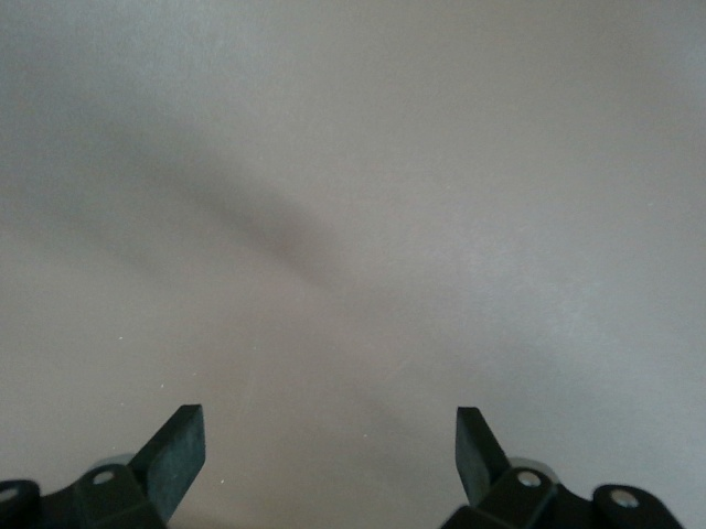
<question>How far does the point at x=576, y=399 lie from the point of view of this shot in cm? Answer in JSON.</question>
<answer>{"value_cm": 31}</answer>
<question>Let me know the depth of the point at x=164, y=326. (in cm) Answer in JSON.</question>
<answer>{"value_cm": 28}</answer>
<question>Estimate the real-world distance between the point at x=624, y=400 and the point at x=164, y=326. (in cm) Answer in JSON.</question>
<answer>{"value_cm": 33}</answer>
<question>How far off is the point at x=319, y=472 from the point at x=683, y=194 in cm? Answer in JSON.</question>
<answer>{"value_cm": 31}</answer>
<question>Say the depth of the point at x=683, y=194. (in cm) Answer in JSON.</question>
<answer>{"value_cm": 28}</answer>
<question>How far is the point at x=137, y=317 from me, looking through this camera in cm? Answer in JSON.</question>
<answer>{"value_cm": 28}</answer>
